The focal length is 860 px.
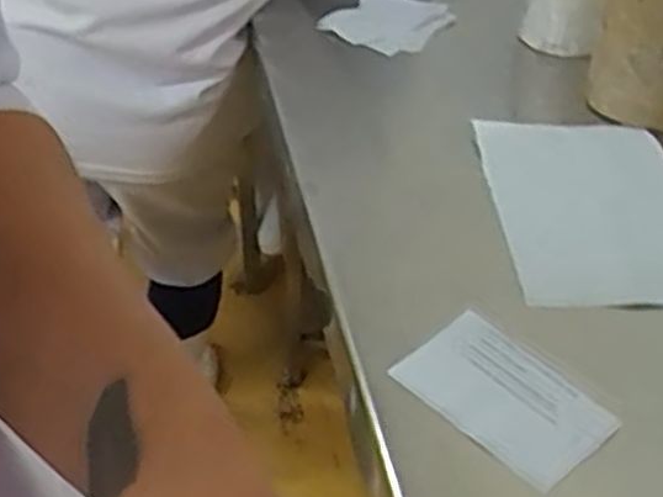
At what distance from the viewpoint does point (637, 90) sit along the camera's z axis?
0.712 metres

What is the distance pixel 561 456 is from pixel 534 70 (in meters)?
0.493

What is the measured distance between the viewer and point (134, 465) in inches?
7.83

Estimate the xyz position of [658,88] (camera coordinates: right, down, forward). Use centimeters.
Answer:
(26.0, -12.8, 69.8)

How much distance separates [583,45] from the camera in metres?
0.776

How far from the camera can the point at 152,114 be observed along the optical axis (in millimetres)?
916

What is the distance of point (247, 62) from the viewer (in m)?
0.999

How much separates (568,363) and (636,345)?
0.141 ft

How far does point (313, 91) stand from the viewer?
40.06 inches

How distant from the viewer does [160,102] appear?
915mm

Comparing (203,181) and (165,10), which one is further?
(203,181)

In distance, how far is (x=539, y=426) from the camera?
0.469 m

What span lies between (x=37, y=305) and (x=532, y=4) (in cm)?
69.3

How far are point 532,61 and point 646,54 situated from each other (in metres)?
0.169

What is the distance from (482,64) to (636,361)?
1.515 ft

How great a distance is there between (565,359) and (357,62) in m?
0.570

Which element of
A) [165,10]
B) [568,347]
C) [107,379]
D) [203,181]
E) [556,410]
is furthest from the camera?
[203,181]

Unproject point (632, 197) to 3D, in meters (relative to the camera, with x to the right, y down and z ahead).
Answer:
(0.209, -0.035, 0.611)

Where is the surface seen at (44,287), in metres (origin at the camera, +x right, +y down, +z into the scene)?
(-0.084, 0.012, 0.249)

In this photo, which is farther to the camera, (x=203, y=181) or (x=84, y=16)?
(x=203, y=181)

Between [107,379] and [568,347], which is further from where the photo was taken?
[568,347]

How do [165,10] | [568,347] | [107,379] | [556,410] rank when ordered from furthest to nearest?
[165,10] → [568,347] → [556,410] → [107,379]

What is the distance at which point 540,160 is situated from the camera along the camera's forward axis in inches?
25.72
